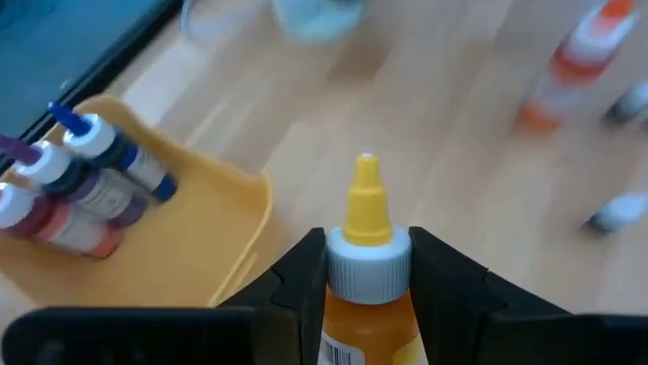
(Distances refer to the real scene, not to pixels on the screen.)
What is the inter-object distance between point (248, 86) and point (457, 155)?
0.779ft

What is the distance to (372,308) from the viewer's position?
0.307 feet

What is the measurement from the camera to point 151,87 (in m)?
0.394

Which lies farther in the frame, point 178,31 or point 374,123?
point 178,31

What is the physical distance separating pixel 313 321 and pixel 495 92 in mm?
328

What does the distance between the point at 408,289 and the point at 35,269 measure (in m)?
0.304

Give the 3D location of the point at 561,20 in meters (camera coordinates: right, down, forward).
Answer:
(0.258, -0.182, 0.356)

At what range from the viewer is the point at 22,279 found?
24.1 cm

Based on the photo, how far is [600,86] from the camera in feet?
1.021

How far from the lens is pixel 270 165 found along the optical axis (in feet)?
1.056

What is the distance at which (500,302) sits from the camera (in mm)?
60

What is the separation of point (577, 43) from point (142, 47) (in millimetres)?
464

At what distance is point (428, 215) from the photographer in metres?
0.278

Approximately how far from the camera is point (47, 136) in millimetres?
259

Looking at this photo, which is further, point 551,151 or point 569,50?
point 551,151

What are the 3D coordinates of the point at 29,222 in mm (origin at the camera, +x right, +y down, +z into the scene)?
(-205, 25, 224)

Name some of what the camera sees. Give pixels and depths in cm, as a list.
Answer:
- yellow bottle (365, 254): 8.8 cm

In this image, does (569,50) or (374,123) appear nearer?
(569,50)
